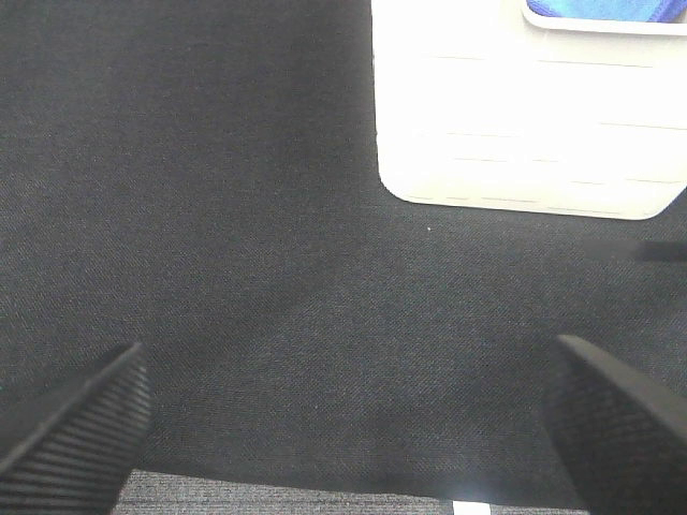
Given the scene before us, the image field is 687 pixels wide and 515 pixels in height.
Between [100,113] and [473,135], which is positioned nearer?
[473,135]

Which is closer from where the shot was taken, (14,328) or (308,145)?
(14,328)

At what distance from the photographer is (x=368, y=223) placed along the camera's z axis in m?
0.407

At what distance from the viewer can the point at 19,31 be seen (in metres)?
0.527

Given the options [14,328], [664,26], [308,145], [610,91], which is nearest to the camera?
[664,26]

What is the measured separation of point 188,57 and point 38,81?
0.134 metres

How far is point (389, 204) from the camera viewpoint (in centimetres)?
41.7

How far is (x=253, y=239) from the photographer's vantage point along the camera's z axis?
0.398 meters

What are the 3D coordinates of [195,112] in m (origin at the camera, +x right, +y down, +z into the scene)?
(-0.129, -0.111, 0.470)

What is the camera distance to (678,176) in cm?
35.4

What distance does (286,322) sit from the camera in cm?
36.2

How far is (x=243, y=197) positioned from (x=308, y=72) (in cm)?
15.5

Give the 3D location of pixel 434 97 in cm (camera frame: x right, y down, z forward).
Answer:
(5.2, -8.2, 31.2)

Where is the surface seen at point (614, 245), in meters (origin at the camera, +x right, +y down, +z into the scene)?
(0.199, 0.004, 0.398)

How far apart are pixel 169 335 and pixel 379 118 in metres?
0.199

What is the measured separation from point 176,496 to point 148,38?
0.416 meters

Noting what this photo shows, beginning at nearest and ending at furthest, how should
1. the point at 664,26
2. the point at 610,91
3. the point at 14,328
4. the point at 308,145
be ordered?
the point at 664,26 < the point at 610,91 < the point at 14,328 < the point at 308,145

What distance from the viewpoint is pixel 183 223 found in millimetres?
405

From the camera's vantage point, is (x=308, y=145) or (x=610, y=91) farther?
(x=308, y=145)

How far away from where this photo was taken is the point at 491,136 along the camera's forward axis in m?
0.337

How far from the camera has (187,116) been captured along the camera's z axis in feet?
1.532

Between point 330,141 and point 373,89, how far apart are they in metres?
0.074

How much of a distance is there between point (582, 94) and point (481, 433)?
205mm
